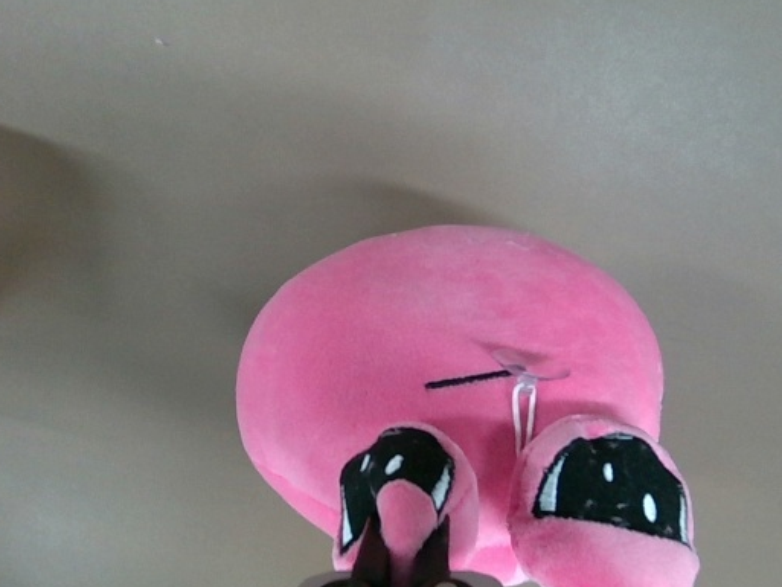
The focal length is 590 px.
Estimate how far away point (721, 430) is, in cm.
47.4
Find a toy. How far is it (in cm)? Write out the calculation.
Position in the image: (465, 374)
Endpoints: (238, 373), (658, 443)
Size in pixels = √((658 - 238)² + (443 - 373)²) = 426 px
Physical size ≈ 15.2 cm
Depth = focal length × physical size / size in pixels = 590 × 15.2 / 426 = 21.1 cm
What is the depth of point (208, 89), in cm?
41.7
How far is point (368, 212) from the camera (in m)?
0.437
